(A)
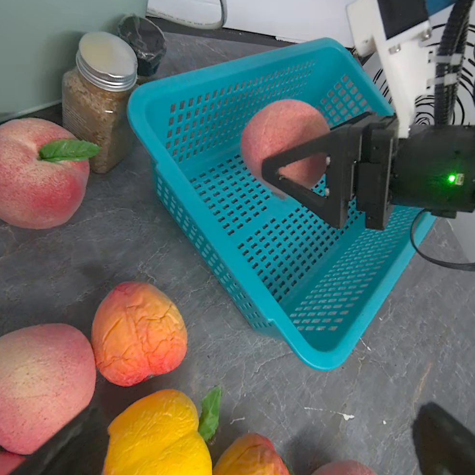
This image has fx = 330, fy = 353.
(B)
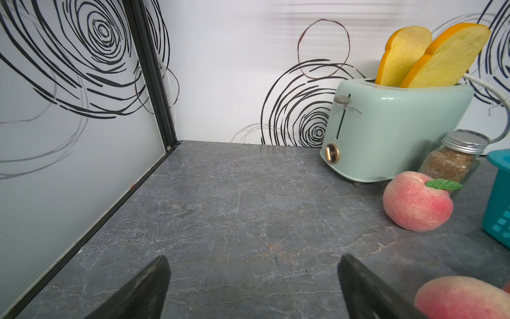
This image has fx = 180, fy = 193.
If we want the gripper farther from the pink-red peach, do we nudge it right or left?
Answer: Left
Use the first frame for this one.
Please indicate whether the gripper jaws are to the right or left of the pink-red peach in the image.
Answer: Right
